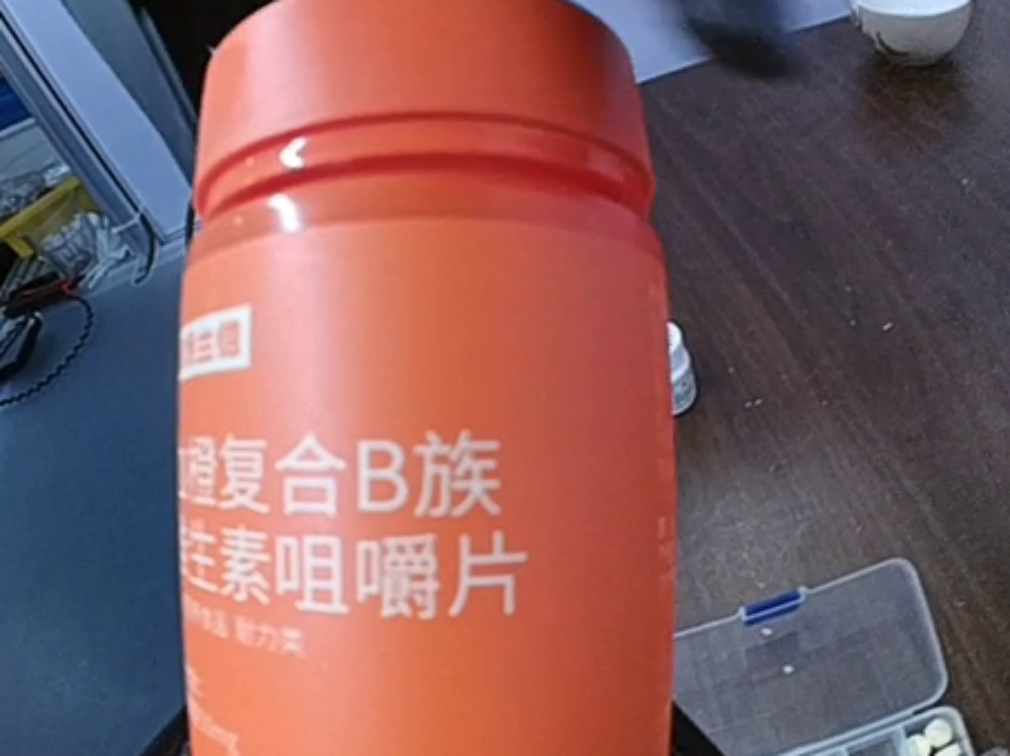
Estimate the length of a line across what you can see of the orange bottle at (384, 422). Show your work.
Physical span ≈ 4.6 cm
Endpoints: (181, 422), (672, 422)
Span in the image = 672 - 181 = 491 px
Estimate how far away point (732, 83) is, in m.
0.60
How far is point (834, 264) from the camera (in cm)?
42.6
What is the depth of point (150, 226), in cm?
78.7
